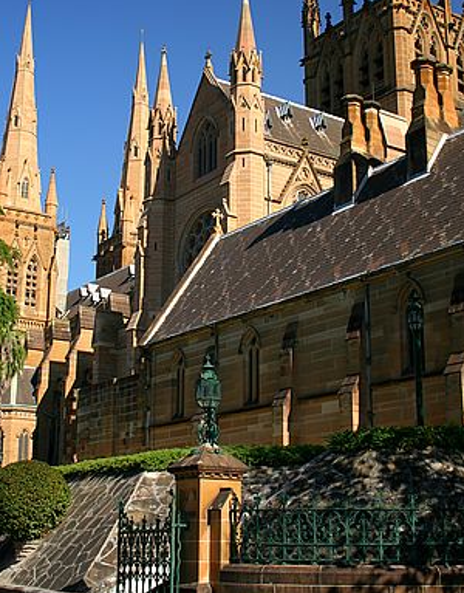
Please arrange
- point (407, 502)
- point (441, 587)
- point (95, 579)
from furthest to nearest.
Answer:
point (95, 579), point (407, 502), point (441, 587)

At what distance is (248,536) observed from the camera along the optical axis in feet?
46.1

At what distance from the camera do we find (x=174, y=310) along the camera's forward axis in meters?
40.3

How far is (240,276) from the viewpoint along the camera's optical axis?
37.6 metres

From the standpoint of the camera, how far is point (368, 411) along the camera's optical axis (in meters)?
27.8

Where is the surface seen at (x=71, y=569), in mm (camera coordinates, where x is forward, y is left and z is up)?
(21190, 3418, -5819)

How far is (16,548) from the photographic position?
2467cm

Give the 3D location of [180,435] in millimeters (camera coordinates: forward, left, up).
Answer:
(37128, 1947, -5241)

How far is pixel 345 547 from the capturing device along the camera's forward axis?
13.5m

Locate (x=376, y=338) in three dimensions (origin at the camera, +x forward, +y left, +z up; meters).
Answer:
(28.19, -4.17, -1.20)

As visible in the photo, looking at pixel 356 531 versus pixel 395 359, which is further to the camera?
pixel 395 359

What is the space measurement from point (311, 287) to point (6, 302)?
9.37 m

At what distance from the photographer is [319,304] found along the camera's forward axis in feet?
101

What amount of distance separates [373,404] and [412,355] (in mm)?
1802

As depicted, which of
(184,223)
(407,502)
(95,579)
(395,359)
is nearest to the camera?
(407,502)

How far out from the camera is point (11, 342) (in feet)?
101

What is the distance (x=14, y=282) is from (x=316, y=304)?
5105 cm

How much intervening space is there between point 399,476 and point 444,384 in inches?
306

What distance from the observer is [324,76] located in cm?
7484

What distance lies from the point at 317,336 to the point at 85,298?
153 ft

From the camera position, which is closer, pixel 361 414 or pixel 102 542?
pixel 102 542

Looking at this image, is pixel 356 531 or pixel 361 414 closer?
pixel 356 531

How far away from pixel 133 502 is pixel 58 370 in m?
39.9
